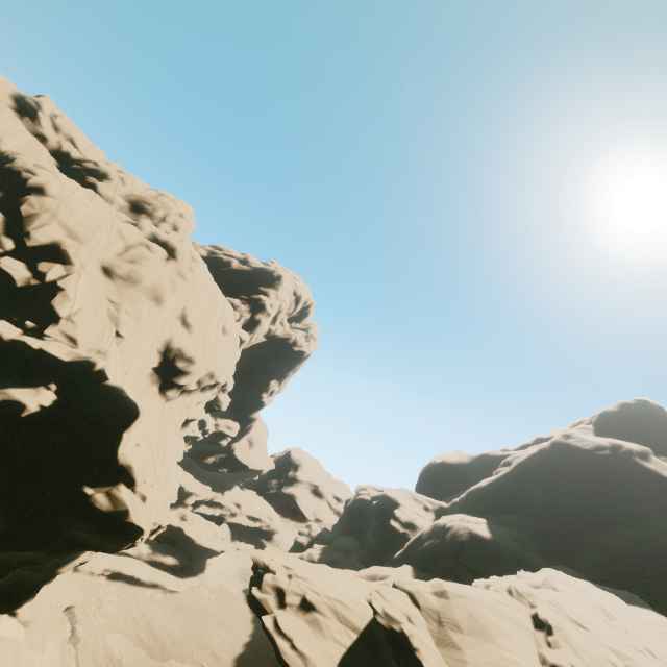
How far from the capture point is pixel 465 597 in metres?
16.9

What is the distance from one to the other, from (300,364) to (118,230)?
43135 millimetres

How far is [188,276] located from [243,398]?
1478 inches

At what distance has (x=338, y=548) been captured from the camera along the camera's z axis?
49.5m

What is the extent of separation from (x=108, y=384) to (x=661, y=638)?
36.6 metres

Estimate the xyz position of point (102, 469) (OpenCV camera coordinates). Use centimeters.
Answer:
(-999, 589, 1444)

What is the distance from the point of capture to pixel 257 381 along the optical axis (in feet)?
197

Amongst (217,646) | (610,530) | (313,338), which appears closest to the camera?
(217,646)

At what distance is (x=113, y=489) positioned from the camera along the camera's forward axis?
551 inches

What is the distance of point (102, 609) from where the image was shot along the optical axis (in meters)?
32.6

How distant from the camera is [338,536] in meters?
56.6

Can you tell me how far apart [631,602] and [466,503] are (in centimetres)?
2284

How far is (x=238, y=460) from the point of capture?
62.7 metres

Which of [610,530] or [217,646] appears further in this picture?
[610,530]

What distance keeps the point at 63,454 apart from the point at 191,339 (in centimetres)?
1414

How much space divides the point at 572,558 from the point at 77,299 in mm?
51363

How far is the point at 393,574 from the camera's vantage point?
33.9m

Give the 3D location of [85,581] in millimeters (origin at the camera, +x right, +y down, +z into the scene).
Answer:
(-25629, 25629, 34531)

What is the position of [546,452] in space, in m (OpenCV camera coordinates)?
(30.38, 17.01, 47.53)

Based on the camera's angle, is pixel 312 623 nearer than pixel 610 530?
Yes

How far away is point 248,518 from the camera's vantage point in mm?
61781

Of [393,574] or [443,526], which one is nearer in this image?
[393,574]

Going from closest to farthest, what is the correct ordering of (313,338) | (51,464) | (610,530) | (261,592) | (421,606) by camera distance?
(51,464) < (421,606) < (261,592) < (610,530) < (313,338)
